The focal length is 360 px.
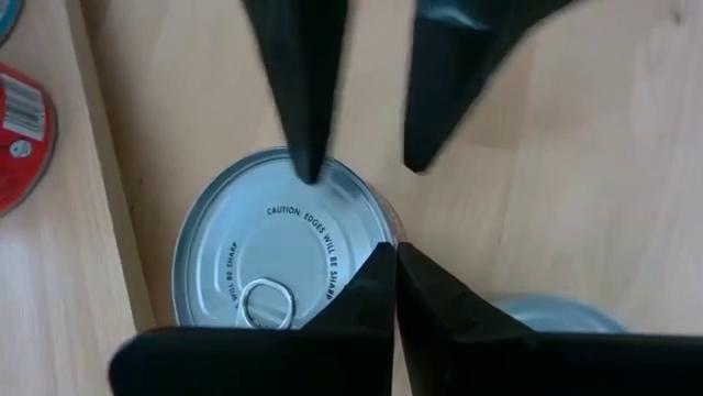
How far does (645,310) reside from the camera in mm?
156

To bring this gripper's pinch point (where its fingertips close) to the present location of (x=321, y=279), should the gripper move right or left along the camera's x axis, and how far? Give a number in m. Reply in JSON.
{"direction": "left", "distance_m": 0.021}

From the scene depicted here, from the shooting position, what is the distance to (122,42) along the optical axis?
0.239m

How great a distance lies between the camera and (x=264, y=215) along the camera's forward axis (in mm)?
124

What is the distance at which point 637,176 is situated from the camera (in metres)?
0.167

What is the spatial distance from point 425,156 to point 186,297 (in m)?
0.100

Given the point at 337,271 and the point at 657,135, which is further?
the point at 657,135

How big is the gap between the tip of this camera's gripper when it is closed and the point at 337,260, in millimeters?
17

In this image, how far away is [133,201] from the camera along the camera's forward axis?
212 millimetres

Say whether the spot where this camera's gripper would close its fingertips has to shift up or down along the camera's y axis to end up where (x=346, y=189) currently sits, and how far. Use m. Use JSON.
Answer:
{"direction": "up", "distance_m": 0.023}

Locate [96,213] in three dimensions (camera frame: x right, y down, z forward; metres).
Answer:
(-0.121, 0.006, 0.164)

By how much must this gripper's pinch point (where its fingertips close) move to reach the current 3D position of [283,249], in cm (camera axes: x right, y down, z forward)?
(-3.4, -0.3, 1.1)

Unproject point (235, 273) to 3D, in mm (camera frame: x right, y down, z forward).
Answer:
(-41, 25, 123)

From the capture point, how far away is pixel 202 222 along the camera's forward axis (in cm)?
13.0

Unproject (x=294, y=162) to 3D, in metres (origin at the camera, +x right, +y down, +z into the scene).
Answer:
(-0.018, -0.012, 0.104)

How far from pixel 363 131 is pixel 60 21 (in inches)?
6.91

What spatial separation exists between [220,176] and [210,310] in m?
0.048

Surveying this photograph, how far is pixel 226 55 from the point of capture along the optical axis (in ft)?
0.728

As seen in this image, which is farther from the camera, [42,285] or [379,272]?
[42,285]

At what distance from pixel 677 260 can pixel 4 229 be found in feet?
1.032

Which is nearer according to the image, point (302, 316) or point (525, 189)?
point (302, 316)

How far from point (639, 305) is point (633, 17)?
0.145m

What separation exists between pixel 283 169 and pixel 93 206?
0.106 metres

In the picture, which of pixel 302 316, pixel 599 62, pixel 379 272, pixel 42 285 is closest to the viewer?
pixel 379 272

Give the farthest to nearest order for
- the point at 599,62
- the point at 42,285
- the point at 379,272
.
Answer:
the point at 599,62 → the point at 42,285 → the point at 379,272

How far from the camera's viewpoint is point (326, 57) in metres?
0.082

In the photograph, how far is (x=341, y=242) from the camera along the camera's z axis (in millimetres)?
117
